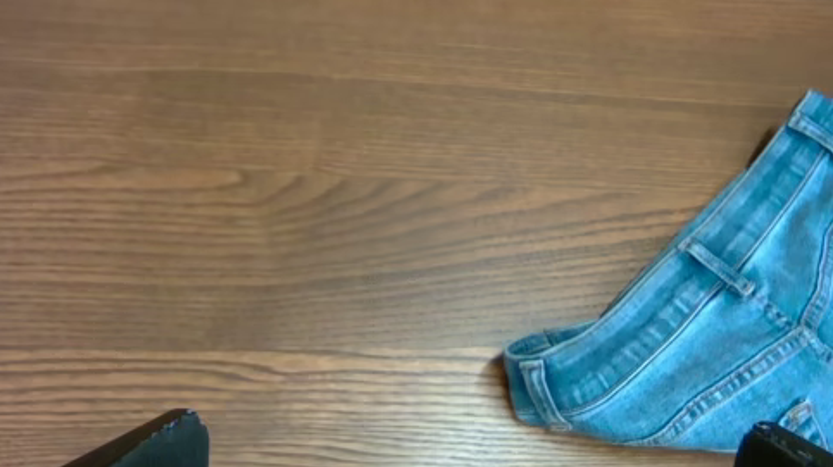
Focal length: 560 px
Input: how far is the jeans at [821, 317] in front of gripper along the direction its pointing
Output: 23 cm
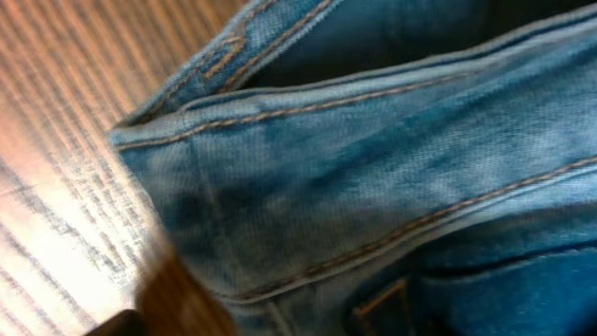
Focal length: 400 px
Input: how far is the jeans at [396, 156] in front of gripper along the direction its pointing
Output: 1 cm
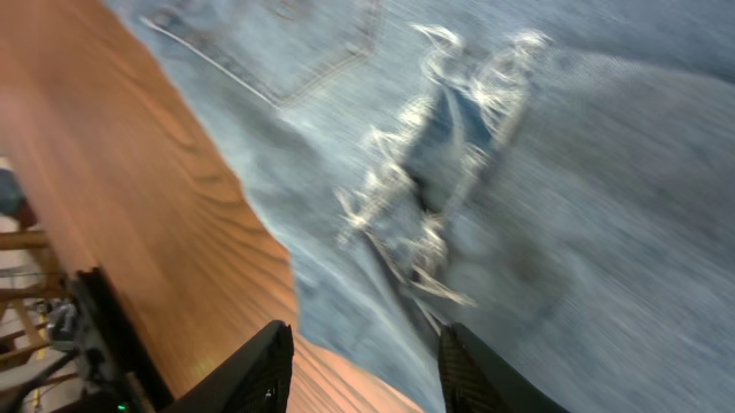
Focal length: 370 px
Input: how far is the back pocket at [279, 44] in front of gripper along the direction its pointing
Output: 19 cm
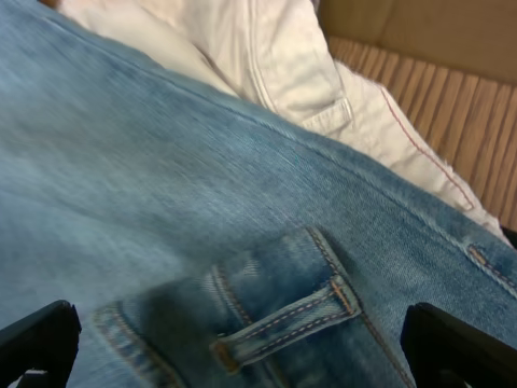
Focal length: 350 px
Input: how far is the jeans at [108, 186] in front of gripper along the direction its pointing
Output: 7 cm
